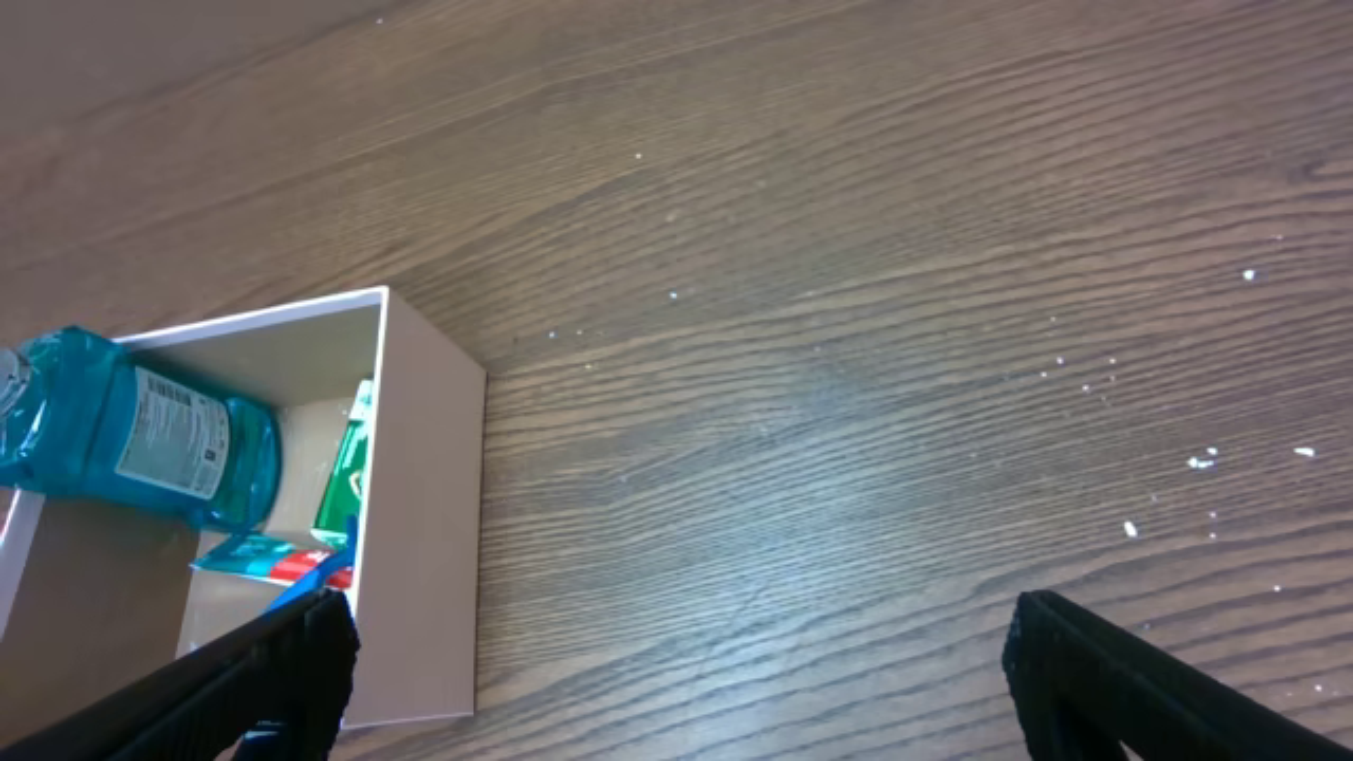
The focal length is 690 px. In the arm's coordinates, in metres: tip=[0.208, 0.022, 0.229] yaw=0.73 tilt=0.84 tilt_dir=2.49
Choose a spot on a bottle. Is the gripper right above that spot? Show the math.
Bottle: at (119, 434)
Going straight down, the gripper lands at: (779, 653)
Gap right in the picture ~ -0.298 m
Gap up in the picture ~ 0.092 m
Picture right, in the arm's axes = (cos(yaw), sin(yaw)) = (cos(0.73), sin(0.73)) = (0.745, 0.667)
Picture up, in the arm's axes = (-sin(yaw), cos(yaw)) = (-0.667, 0.745)
Move = gap right * picture right + gap up * picture up = -0.298 * (0.745, 0.667) + 0.092 * (-0.667, 0.745) = (-0.283, -0.130) m
New position = tip + move = (0.208, 0.022) + (-0.283, -0.130) = (-0.075, -0.108) m
Distance to move = sqrt((-0.283)**2 + (-0.130)**2) = 0.311 m
Lined up (within 0.02 m)? 0.311 >= 0.02, so no
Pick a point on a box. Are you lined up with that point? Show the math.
Box: at (110, 609)
Going straight down, the gripper lands at: (779, 653)
Gap right in the picture ~ -0.332 m
Gap up in the picture ~ 0.016 m
Picture right, in the arm's axes = (cos(yaw), sin(yaw)) = (cos(0.73), sin(0.73)) = (0.745, 0.667)
Picture up, in the arm's axes = (-sin(yaw), cos(yaw)) = (-0.667, 0.745)
Move = gap right * picture right + gap up * picture up = -0.332 * (0.745, 0.667) + 0.016 * (-0.667, 0.745) = (-0.258, -0.210) m
New position = tip + move = (0.208, 0.022) + (-0.258, -0.210) = (-0.050, -0.188) m
Distance to move = sqrt((-0.258)**2 + (-0.210)**2) = 0.333 m
Lined up (within 0.02 m)? 0.333 >= 0.02, so no
